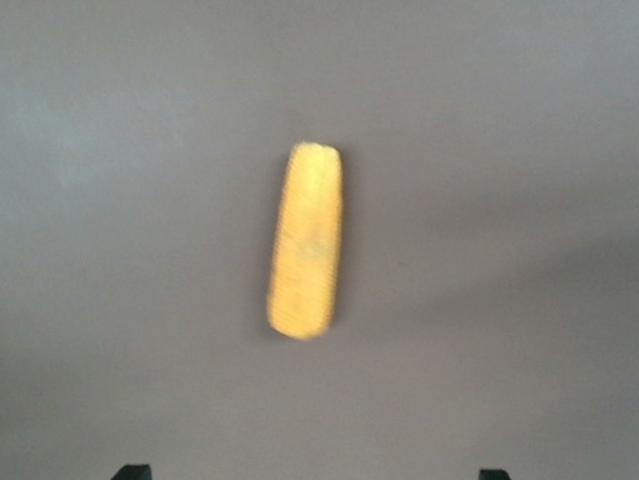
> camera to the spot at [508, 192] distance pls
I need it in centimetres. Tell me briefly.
47.0cm, roughly.
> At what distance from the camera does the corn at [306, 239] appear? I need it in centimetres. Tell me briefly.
Looks like 43.5cm.
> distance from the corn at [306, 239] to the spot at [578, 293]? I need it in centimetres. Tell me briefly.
Close to 25.3cm.
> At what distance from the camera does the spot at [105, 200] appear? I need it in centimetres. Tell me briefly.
Estimated at 47.2cm.
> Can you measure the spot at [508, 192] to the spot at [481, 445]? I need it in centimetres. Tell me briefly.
About 24.0cm.
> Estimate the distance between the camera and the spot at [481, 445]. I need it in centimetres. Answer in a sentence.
Its depth is about 50.6cm.
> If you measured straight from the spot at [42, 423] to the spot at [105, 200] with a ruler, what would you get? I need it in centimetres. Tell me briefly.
Estimated: 21.3cm.
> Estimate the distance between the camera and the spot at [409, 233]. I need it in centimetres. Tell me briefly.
Approximately 47.6cm.
